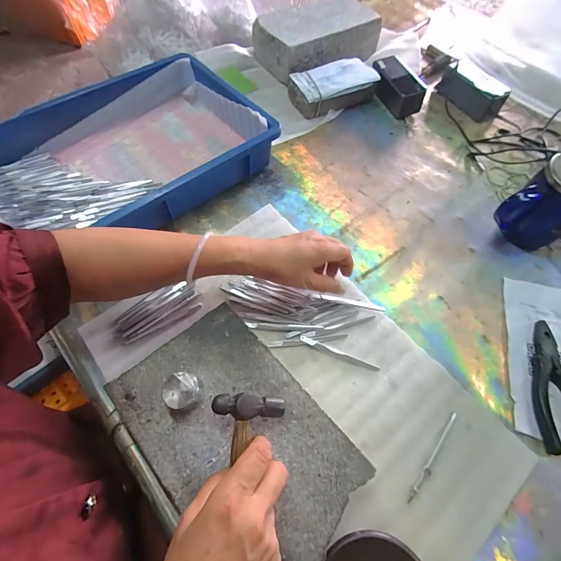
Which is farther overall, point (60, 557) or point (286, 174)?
point (286, 174)

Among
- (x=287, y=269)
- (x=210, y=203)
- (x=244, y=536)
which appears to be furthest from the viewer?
(x=210, y=203)

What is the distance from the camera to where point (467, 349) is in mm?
400

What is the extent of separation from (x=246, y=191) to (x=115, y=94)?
11.63 inches

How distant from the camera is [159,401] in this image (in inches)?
12.30

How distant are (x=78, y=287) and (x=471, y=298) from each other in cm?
48.6

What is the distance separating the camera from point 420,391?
0.369m

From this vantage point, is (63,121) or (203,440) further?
(63,121)

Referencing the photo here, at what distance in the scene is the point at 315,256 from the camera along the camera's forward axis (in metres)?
0.346

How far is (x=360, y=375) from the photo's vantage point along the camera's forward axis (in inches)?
14.96

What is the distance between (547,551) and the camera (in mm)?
305

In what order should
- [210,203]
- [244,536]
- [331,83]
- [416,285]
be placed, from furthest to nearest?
[331,83], [210,203], [416,285], [244,536]

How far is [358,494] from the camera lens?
0.320 meters

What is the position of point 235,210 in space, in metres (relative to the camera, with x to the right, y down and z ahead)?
(-0.072, -0.112, 0.498)

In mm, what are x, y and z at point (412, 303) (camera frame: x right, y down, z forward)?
(182, 32, 431)

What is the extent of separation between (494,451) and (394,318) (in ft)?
0.574

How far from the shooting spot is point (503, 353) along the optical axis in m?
0.398

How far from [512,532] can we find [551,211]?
1.275 ft

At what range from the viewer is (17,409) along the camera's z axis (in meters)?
0.258

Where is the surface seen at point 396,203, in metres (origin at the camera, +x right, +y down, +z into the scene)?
(0.191, -0.127, 0.512)

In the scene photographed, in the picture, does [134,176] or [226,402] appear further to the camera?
[134,176]

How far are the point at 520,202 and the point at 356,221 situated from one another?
8.45 inches

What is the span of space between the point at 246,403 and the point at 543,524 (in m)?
0.327
